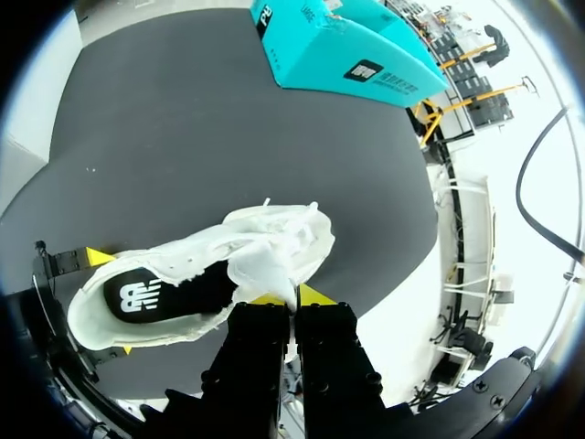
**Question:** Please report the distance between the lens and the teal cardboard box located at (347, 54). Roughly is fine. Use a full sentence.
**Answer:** The teal cardboard box located at (347, 54) sits 19 cm from the camera.

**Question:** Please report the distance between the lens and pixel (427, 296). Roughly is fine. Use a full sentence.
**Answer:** Pixel (427, 296) sits 176 cm from the camera.

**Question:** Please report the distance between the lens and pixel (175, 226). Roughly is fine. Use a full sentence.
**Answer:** Pixel (175, 226) sits 19 cm from the camera.

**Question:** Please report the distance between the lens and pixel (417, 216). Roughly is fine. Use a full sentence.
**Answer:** Pixel (417, 216) sits 39 cm from the camera.

